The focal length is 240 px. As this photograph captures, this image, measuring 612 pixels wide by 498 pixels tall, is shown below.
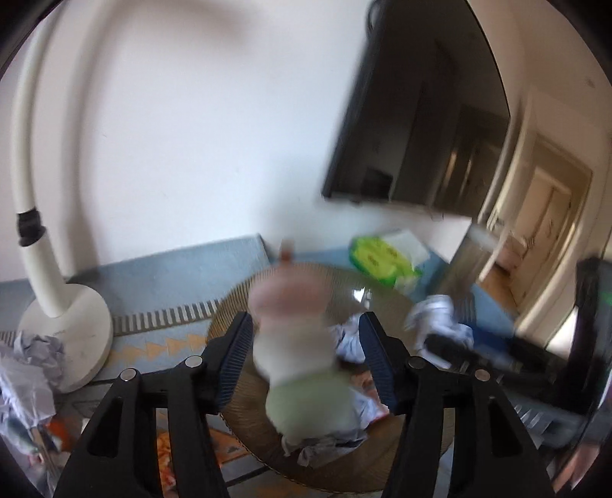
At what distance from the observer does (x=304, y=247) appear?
473mm

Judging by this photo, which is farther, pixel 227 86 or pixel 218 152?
pixel 218 152

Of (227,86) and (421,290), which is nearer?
(227,86)

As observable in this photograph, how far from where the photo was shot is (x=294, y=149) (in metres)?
0.336

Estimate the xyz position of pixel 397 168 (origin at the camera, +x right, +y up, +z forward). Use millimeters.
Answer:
(148, 137, 331)

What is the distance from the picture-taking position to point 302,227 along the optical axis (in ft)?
1.445

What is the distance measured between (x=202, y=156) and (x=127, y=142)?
0.340 feet

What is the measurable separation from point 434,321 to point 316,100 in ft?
1.081

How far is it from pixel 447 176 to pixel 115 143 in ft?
2.007

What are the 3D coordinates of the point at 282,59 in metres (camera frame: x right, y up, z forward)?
(-0.028, 0.263, 0.235)

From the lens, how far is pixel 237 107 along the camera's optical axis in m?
0.251

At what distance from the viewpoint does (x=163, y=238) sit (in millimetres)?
295

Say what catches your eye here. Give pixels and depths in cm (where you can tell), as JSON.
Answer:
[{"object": "round ribbed tray", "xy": [237, 417], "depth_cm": 14.2}, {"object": "blurred bottle", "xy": [302, 344]}, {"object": "white lamp", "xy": [65, 329]}]

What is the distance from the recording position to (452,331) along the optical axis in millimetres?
139

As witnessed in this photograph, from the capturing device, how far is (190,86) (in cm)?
20.1

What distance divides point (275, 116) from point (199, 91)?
0.114 meters

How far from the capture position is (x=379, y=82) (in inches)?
8.83

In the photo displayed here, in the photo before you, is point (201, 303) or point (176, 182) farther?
point (201, 303)
